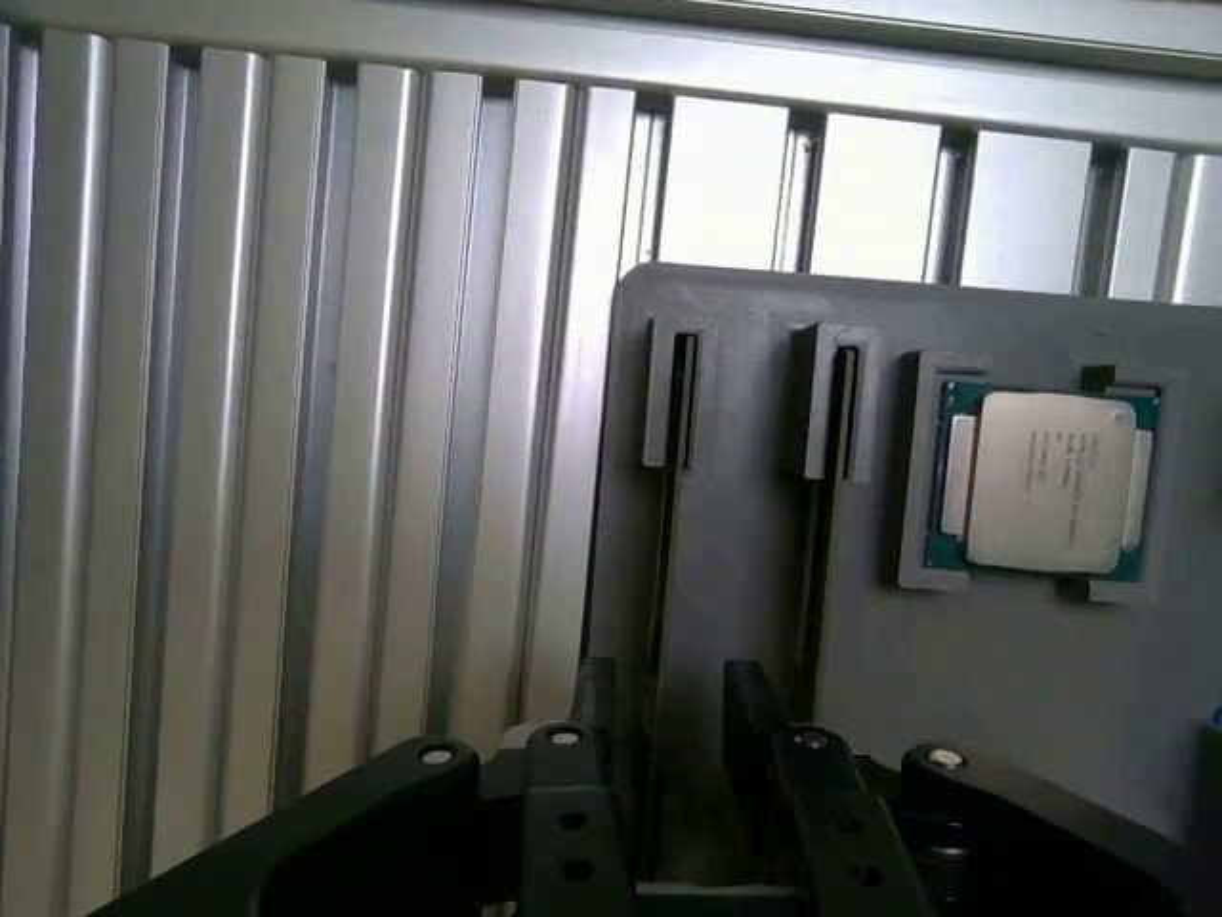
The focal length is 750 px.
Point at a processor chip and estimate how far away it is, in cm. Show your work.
Pixel: (1054, 453)
Edge pixels: (1041, 569), (1060, 394)
Apparent size = sqrt((1060 - 1041)**2 + (569 - 394)**2) = 176 px
True size ~ 4.2 cm
Distance from the camera = focal length * true size / apparent size = 750 * 4.2 / 176 = 17.9 cm
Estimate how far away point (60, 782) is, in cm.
20.2
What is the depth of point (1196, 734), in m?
0.195
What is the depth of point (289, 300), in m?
0.197
